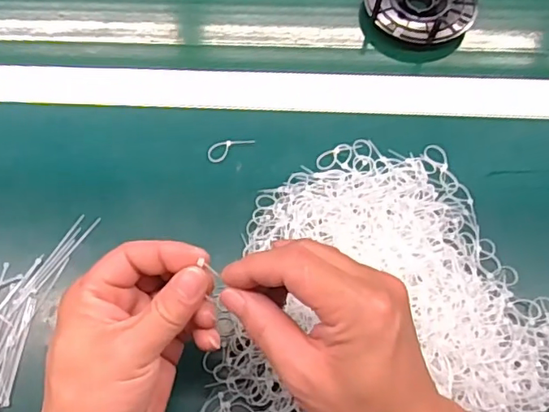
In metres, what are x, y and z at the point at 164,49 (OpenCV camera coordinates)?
(-0.108, -0.153, 0.510)

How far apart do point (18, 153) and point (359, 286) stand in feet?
1.111

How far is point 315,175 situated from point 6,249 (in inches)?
10.31

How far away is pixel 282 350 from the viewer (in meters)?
0.278

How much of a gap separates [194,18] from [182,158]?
0.517 feet

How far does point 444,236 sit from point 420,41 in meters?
0.193

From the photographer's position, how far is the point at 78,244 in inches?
16.70

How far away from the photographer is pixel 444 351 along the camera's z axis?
1.242ft

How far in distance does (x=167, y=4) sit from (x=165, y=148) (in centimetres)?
16.6

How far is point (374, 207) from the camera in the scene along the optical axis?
0.426 meters

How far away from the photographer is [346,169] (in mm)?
456

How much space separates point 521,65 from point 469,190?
0.474ft

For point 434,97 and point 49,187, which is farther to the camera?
point 434,97

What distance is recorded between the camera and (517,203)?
46.1cm

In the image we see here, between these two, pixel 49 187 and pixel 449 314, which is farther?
pixel 49 187

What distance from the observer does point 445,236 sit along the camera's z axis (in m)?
0.431

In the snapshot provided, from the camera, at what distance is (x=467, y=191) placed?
1.507 feet

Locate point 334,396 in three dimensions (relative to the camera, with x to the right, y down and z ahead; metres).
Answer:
(0.028, 0.092, 0.266)

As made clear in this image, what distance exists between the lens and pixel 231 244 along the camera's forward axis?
43.1cm

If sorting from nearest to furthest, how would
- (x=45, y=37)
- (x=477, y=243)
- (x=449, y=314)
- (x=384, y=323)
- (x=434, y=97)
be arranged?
(x=384, y=323)
(x=449, y=314)
(x=477, y=243)
(x=45, y=37)
(x=434, y=97)

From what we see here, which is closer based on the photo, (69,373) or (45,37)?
(69,373)

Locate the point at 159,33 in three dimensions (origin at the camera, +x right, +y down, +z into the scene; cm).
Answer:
(-11.4, -17.0, 51.5)

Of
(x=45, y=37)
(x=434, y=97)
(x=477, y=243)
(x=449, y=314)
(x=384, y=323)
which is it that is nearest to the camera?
(x=384, y=323)
